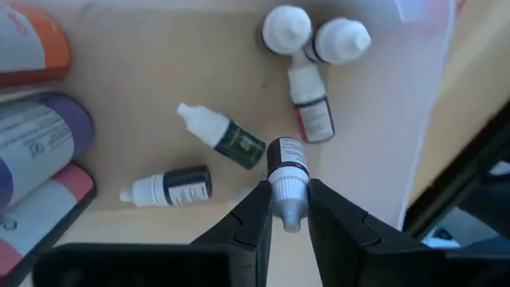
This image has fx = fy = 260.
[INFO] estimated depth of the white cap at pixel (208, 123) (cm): 13.0
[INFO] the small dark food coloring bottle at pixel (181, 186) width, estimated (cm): 1.7
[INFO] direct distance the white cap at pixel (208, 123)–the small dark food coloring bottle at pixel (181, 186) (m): 0.037
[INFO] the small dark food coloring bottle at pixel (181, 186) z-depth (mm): 135
